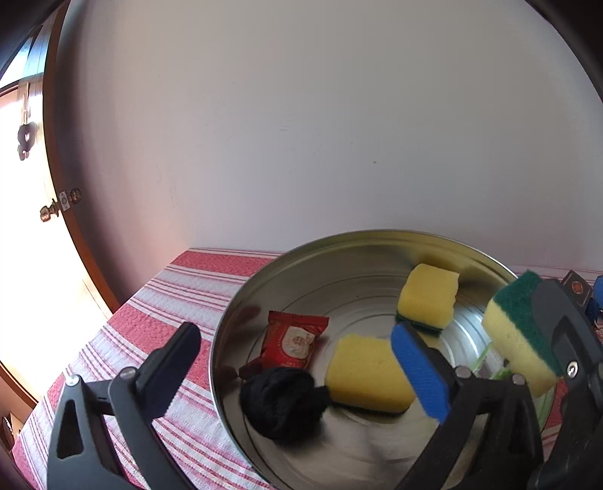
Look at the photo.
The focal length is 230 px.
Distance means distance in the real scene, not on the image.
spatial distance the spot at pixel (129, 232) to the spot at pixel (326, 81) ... 55.3 centimetres
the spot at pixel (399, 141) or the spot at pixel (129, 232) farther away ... The spot at pixel (129, 232)
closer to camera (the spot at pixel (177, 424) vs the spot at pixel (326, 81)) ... The spot at pixel (177, 424)
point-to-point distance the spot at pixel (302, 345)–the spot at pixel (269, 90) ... 30.3 centimetres
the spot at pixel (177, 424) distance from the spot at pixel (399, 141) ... 37.6 centimetres
